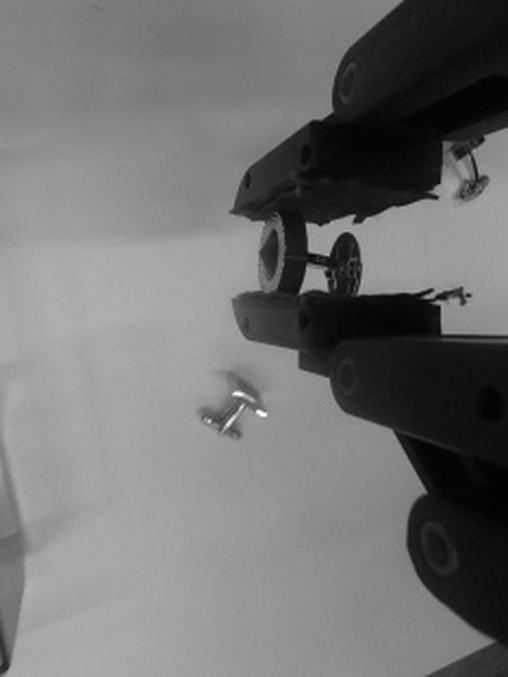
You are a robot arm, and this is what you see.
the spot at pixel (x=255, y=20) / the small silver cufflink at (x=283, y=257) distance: 12.6 cm
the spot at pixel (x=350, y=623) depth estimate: 21.0 cm
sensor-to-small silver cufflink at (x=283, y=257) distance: 9.4 cm
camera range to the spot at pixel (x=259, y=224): 17.6 cm
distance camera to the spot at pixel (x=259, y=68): 16.9 cm
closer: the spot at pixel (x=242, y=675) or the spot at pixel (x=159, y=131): The spot at pixel (x=159, y=131)
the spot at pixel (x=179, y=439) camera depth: 17.6 cm
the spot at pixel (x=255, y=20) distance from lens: 16.7 cm
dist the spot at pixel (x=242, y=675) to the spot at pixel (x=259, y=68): 23.6 cm
